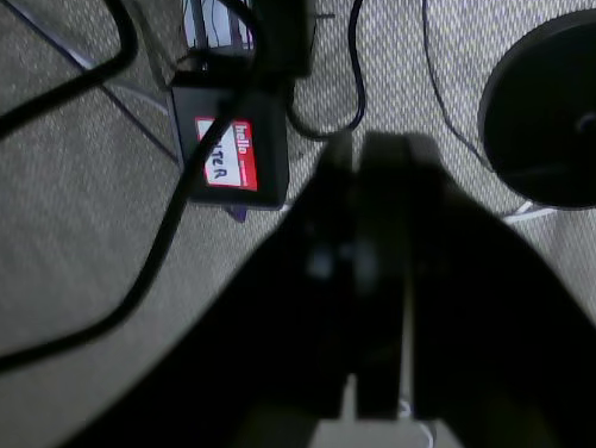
How far back from the lens is the spot at (458, 178), in meters? Answer in a sentence.

The picture puts the spot at (458, 178) at a depth of 0.721 m.

The spot at (328, 35) and the spot at (52, 155): which is further from the camera? Answer in a sentence.

Between the spot at (328, 35) and the spot at (52, 155), the more distant from the lens is the spot at (52, 155).

I'd like to know the distance between the spot at (458, 178) and the spot at (140, 154). (in meters) Answer in a sentence.

The spot at (458, 178) and the spot at (140, 154) sit about 0.356 m from each other.

Of the two, the spot at (82, 359) and the spot at (532, 128), which is closest to the camera? Answer in a sentence.

In the depth comparison of the spot at (82, 359) and the spot at (532, 128), the closer one is the spot at (532, 128).

distance the spot at (52, 155) and the spot at (328, 35)
(in meters) Answer in a sentence.

The spot at (328, 35) lies at a distance from the spot at (52, 155) of about 0.350 m.

